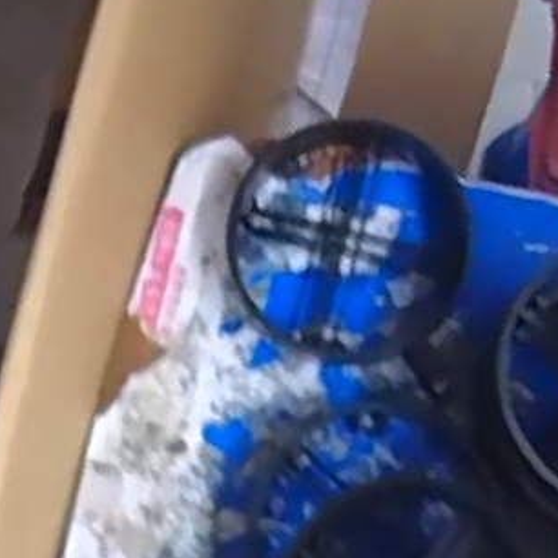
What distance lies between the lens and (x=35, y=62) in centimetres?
94.9

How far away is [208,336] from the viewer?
0.46m

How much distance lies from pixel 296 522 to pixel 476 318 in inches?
4.43

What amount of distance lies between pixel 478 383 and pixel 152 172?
6.48 inches

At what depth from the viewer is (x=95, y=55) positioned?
15.94 inches

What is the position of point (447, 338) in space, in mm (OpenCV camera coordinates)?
(70, 25, 447)

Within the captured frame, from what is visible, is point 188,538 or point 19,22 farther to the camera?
point 19,22

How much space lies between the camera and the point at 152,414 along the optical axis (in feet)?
1.49

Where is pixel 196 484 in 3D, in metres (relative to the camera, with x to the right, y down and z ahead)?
(-0.034, 0.084, 0.443)

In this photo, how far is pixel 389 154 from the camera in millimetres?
459

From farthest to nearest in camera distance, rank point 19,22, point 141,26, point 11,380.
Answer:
point 19,22
point 141,26
point 11,380

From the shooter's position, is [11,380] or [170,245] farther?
[170,245]

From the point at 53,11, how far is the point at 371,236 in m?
0.58

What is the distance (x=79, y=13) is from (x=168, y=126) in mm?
531

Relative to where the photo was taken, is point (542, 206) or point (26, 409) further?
point (542, 206)

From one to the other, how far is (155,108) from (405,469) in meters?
0.18

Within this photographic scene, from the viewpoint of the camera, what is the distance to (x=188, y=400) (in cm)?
45.4

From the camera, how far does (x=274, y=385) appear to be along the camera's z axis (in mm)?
449

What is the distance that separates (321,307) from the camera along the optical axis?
0.46 metres

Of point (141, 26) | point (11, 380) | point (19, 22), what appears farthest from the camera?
point (19, 22)

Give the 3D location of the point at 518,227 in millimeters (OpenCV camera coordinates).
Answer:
(103, -22, 459)

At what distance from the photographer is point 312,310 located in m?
0.46

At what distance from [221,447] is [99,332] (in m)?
0.07
